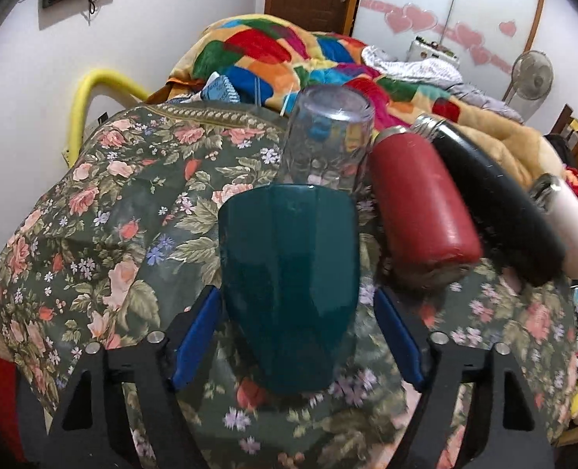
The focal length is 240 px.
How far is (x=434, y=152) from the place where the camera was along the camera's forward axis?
14.6 centimetres

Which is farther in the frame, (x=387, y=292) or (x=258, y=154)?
(x=258, y=154)

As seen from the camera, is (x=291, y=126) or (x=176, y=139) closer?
(x=291, y=126)

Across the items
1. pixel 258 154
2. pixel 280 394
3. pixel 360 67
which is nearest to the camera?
pixel 280 394

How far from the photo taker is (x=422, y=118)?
180mm

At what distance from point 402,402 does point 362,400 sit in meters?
0.027

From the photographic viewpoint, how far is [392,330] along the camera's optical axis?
0.280ft

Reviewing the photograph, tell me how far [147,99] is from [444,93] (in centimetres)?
81.7

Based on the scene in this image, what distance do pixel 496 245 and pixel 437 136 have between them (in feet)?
0.397

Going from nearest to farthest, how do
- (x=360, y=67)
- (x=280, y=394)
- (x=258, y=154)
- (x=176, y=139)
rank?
(x=280, y=394)
(x=258, y=154)
(x=176, y=139)
(x=360, y=67)

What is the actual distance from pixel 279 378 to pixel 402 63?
38.54 inches

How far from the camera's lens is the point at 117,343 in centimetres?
11.6

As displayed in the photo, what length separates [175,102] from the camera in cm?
43.3

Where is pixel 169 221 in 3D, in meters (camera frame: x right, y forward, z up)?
(-0.091, 0.168, 0.009)

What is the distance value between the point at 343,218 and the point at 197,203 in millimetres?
128

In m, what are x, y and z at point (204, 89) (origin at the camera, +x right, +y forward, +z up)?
(-0.180, 0.415, 0.303)

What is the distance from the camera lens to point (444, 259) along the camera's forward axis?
107mm

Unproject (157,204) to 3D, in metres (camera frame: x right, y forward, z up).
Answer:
(-0.125, 0.202, 0.027)

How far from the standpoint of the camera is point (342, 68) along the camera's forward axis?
0.573 meters

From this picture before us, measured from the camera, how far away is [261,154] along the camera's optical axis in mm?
217

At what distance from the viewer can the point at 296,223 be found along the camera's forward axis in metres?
0.089

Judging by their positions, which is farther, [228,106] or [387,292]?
[228,106]

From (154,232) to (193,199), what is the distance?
54 mm
